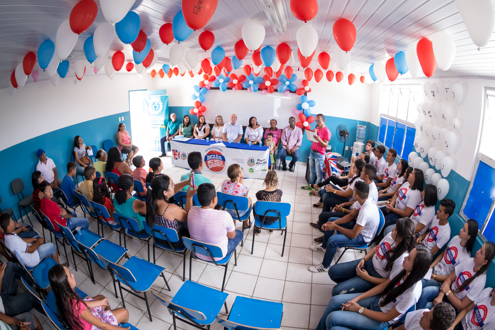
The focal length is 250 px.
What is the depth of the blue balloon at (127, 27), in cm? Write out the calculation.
Endpoints: (129, 11), (129, 43)
Real size ≈ 32.7 cm
Size in pixels = 43 - 11 = 32 px
Depth = focal length · real size / size in pixels = 250 · 32.7 / 32 = 255.5 cm
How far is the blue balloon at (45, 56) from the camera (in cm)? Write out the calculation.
Endpoints: (51, 40), (40, 67)
Real size ≈ 33.2 cm
Size in pixels = √((51 - 40)² + (67 - 40)²) = 29 px
Depth = focal length · real size / size in pixels = 250 · 33.2 / 29 = 286.2 cm
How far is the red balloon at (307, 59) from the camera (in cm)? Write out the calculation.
Endpoints: (298, 47), (304, 68)
Real size ≈ 32.4 cm
Size in pixels = √((304 - 298)² + (68 - 47)²) = 22 px
Depth = focal length · real size / size in pixels = 250 · 32.4 / 22 = 368.2 cm
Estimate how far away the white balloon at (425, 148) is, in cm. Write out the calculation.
Endpoints: (429, 141), (421, 156)
Real size ≈ 28.3 cm
Size in pixels = √((429 - 421)² + (156 - 141)²) = 17 px
Depth = focal length · real size / size in pixels = 250 · 28.3 / 17 = 416.2 cm
